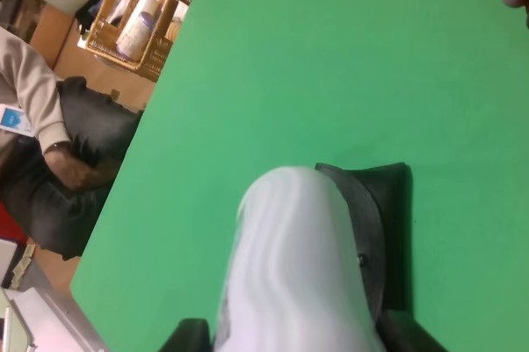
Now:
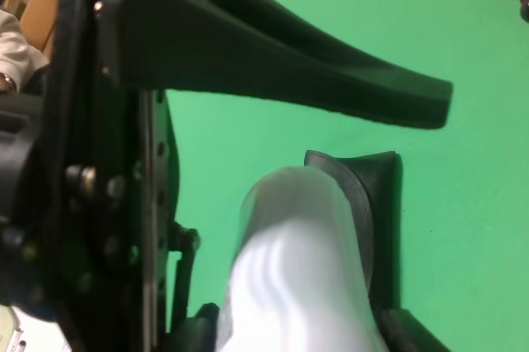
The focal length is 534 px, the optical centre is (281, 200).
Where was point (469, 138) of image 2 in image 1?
[479, 148]
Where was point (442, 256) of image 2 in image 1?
[454, 267]
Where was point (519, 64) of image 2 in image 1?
[527, 75]
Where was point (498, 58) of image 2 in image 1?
[506, 69]
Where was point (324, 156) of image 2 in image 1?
[334, 169]
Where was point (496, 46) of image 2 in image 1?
[503, 57]
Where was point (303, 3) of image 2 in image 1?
[311, 19]
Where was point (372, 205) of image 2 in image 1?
[382, 217]
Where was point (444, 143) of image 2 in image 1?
[453, 154]
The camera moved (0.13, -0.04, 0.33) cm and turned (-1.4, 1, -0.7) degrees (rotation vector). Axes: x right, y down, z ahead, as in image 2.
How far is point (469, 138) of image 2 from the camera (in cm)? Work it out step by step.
In image 1: (479, 148)
Lens distortion: small
With the camera's turn undone = (479, 148) rotated by (1.4, -1, 0.7) degrees = (470, 138)
Parallax in x = 470 - 469 = 1 px, too small to triangulate
Depth by eye: about 38.0 cm
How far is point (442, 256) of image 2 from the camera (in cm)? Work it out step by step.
In image 1: (454, 267)
Lens distortion: small
With the camera's turn undone = (454, 267) rotated by (1.4, -1, 0.7) degrees = (443, 255)
Parallax in x = 443 - 442 = 1 px, too small to triangulate
Depth by eye: about 36.8 cm
